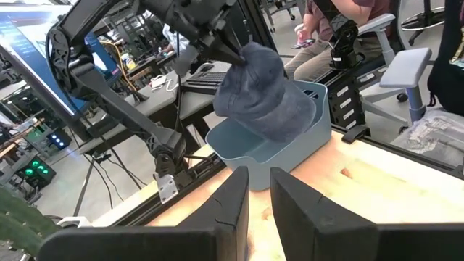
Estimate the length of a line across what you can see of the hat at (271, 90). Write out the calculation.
Actual size ≈ 13.8 cm
Edges: (252, 130), (283, 68)
Size in the image = √((283 − 252)² + (130 − 68)²) = 69 px
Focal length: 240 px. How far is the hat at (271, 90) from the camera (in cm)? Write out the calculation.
Depth = focal length × actual size ÷ size in the image = 240 × 13.8 ÷ 69 = 48.0 cm
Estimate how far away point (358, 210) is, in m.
0.380
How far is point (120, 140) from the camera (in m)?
0.971
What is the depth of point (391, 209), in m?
0.356
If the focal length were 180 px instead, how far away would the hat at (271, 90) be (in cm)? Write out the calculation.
Depth = focal length × actual size ÷ size in the image = 180 × 13.8 ÷ 69 = 36.0 cm
